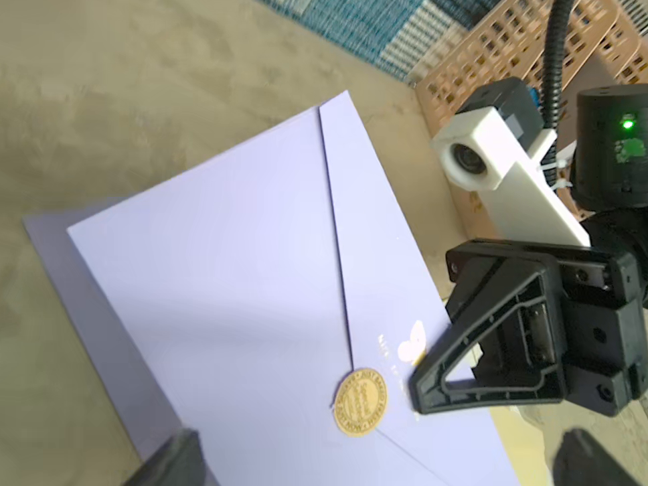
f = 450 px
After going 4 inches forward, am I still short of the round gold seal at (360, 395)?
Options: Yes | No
No
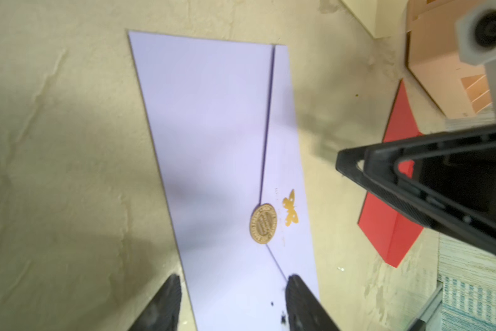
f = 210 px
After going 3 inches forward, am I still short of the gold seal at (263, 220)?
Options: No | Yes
No
